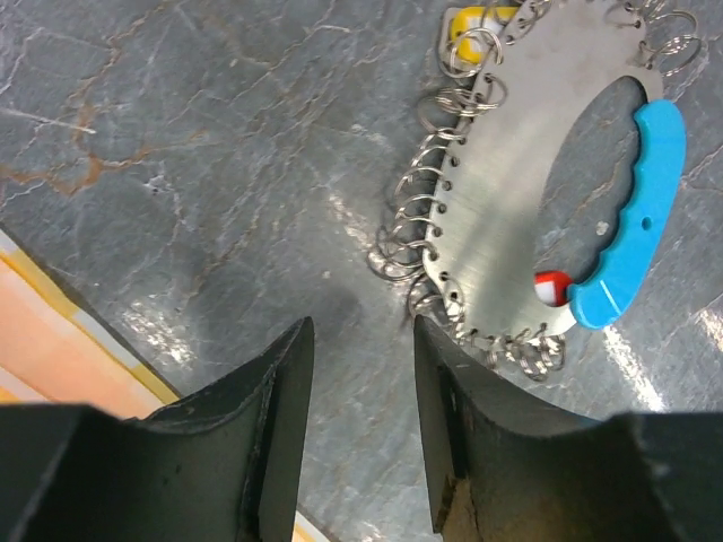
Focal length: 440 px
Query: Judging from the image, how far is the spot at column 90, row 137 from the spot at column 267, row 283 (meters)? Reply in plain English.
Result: I get 0.075 meters.
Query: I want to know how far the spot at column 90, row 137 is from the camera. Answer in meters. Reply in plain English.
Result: It's roughly 0.144 meters from the lens.
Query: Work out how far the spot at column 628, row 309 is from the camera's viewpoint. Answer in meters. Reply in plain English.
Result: The camera is 0.222 meters from the spot at column 628, row 309.
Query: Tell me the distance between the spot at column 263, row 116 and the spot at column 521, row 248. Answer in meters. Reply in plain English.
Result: Approximately 0.120 meters.
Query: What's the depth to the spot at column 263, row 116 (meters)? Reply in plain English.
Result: Close to 0.160 meters.
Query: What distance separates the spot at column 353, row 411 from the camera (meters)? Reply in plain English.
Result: It's about 0.181 meters away.
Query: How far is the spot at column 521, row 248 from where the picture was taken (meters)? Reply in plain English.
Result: It's roughly 0.195 meters from the lens.
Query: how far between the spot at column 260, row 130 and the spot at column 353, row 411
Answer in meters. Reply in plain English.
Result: That's roughly 0.115 meters.
